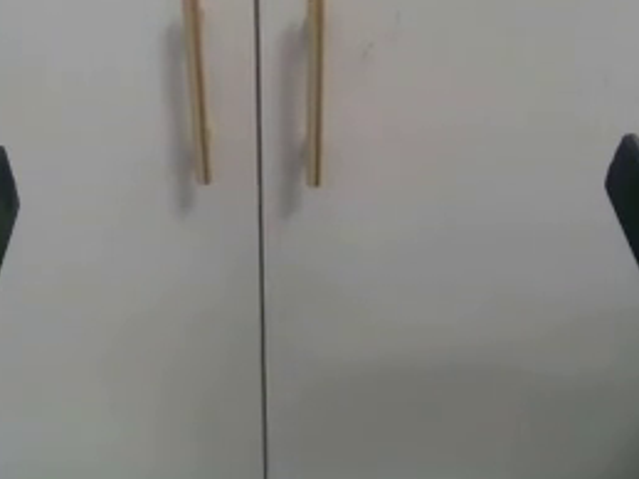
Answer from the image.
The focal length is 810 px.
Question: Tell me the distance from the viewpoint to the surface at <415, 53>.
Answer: 56.7 cm

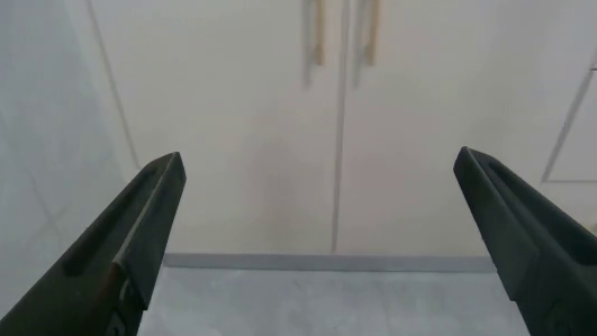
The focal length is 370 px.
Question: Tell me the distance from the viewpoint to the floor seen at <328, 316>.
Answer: 84.7 cm

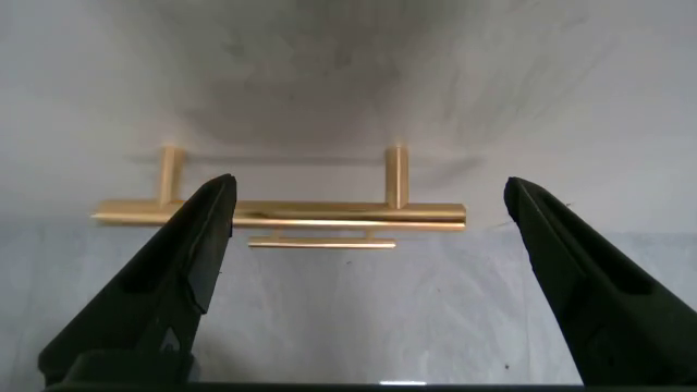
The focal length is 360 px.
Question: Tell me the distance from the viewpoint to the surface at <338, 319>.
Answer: 56.7 cm

